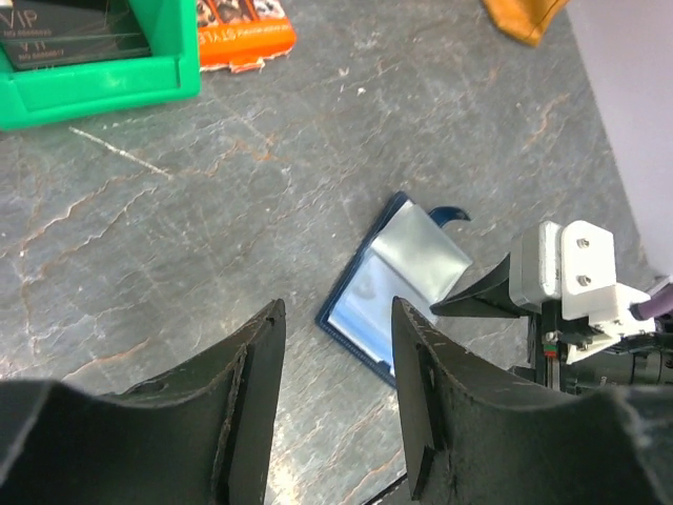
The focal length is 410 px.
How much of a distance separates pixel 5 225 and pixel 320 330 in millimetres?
221

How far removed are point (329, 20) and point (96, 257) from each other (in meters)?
0.308

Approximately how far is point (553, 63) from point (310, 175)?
49.8 centimetres

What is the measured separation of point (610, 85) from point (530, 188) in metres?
0.328

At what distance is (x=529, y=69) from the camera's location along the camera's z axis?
58.8 centimetres

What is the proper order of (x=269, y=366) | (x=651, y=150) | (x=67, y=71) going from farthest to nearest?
1. (x=651, y=150)
2. (x=67, y=71)
3. (x=269, y=366)

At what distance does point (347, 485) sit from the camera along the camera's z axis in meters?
0.329

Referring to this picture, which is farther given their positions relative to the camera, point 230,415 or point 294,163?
point 294,163

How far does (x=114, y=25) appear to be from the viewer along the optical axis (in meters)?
0.287

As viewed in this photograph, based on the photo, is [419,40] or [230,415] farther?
[419,40]

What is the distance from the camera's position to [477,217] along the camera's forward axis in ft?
1.542

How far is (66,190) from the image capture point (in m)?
0.262

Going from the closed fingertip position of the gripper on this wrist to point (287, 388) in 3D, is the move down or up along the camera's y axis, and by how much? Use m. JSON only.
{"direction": "down", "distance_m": 0.084}

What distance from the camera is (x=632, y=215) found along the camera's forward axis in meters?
0.682

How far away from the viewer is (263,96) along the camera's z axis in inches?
13.76

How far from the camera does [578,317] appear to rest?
19.0cm

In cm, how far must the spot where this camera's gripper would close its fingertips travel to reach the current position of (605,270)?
13.8

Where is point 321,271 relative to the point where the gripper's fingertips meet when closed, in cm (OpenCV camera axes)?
(-1.6, -0.4, 20.1)

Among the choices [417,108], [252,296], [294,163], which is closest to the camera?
[252,296]

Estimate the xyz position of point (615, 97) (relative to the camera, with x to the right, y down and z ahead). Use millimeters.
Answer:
(461, -264, 689)

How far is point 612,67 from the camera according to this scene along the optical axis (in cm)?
68.4

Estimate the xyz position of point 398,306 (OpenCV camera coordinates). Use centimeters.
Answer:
(1.8, 1.7, 13.5)

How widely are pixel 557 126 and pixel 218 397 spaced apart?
668mm

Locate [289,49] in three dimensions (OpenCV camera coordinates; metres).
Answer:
(-0.046, -0.177, 0.355)

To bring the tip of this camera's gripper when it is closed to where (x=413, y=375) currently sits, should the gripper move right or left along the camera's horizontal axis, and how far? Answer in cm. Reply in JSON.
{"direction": "right", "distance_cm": 1.9}

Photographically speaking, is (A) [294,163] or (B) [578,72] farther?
(B) [578,72]

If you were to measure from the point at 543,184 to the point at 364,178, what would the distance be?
0.979 feet
